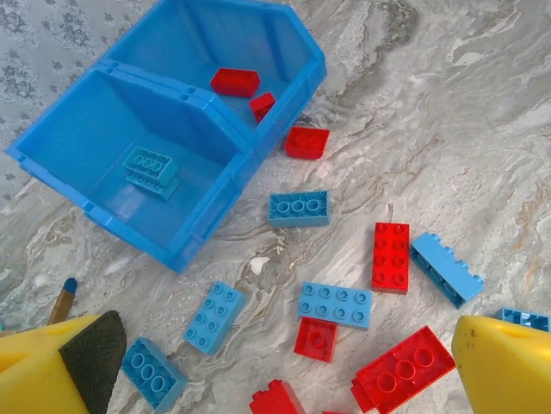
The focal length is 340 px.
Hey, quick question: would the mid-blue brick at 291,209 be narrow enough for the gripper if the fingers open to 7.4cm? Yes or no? Yes
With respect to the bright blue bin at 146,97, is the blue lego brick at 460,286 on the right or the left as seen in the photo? Right
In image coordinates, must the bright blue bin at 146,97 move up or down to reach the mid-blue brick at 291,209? Down
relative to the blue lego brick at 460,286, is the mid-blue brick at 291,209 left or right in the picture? Left
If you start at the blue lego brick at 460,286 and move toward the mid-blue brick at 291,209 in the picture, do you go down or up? Up
